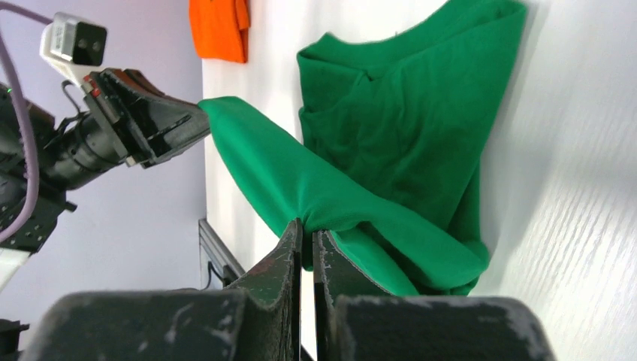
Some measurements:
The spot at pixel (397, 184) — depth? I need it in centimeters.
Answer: Close to 27.6 centimetres.
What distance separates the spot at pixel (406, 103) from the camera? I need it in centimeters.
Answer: Close to 26.6 centimetres.
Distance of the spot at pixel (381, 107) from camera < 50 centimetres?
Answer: Yes
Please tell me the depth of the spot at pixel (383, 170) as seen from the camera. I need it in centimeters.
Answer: It's roughly 29.2 centimetres from the lens.
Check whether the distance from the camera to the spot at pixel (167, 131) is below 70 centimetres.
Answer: Yes
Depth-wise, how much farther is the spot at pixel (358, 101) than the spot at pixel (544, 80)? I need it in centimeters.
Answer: Depth difference is 12.1 centimetres.
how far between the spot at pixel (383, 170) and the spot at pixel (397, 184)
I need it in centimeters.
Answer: Close to 2.2 centimetres.
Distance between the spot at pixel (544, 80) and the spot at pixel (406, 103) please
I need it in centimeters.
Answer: My estimate is 9.9 centimetres.
